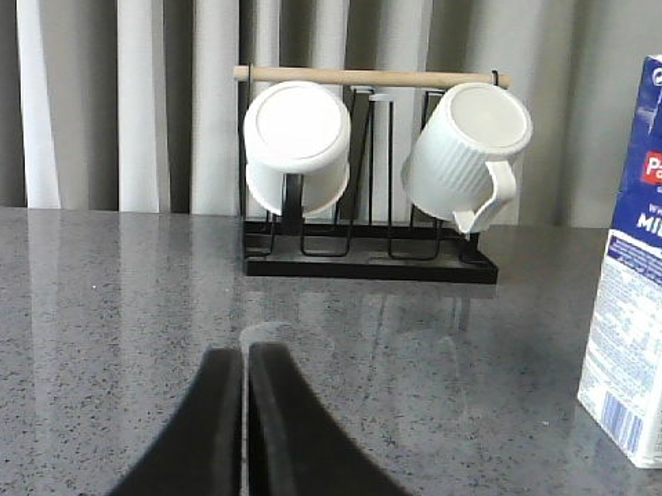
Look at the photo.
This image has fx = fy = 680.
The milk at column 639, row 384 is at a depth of 34.7cm.
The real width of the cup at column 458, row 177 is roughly 8.0cm.
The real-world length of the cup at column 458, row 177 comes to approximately 11.7cm.
